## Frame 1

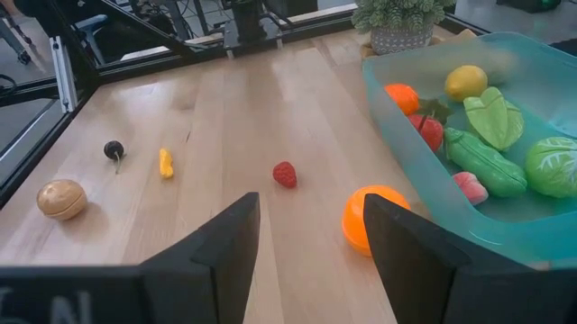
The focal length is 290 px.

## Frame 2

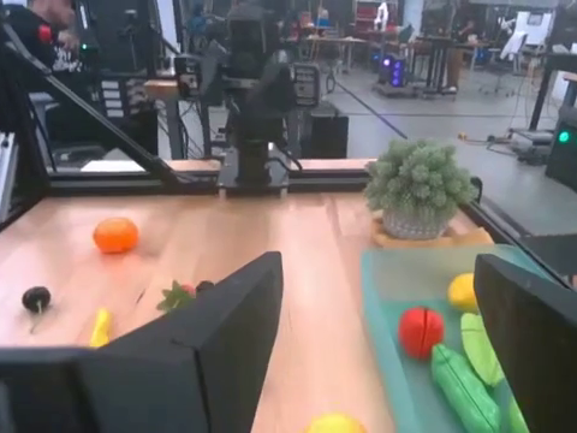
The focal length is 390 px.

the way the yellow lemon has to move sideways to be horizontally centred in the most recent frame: left.
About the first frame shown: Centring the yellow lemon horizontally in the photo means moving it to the left.
